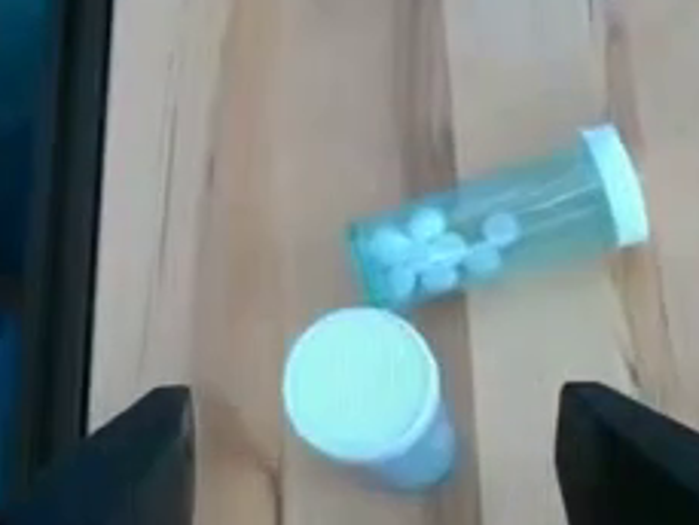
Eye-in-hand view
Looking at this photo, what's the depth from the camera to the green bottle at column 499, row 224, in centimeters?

~22.3 centimeters.

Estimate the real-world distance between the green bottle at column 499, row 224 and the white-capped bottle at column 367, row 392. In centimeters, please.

~7.0 centimeters.

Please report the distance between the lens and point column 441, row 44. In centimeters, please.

~25.5 centimeters.

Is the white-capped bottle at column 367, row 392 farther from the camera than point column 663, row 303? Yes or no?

No.

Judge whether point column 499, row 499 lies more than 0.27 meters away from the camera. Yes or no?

No.

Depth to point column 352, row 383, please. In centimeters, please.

~16.9 centimeters.

